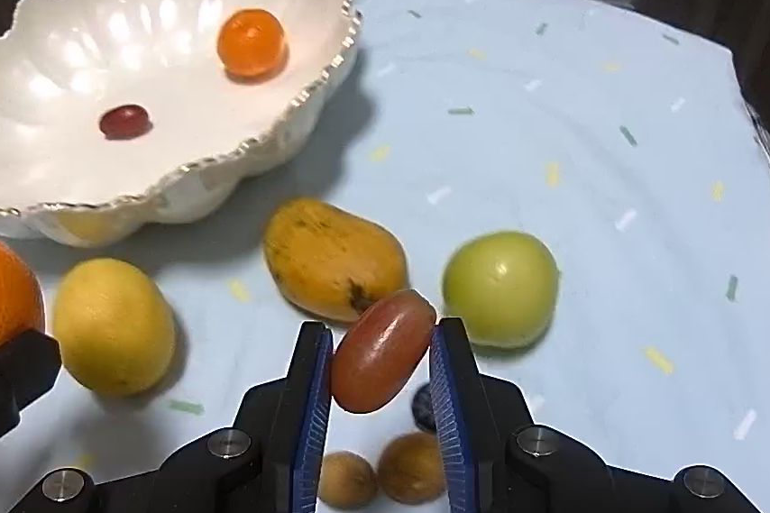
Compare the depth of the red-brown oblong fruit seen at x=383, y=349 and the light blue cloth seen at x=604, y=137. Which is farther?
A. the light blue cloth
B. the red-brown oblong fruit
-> A
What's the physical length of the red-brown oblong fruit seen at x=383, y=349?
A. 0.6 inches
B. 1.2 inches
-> B
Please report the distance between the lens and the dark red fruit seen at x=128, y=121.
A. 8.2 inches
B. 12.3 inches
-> B
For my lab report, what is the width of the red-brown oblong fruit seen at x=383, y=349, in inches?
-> 0.6 inches
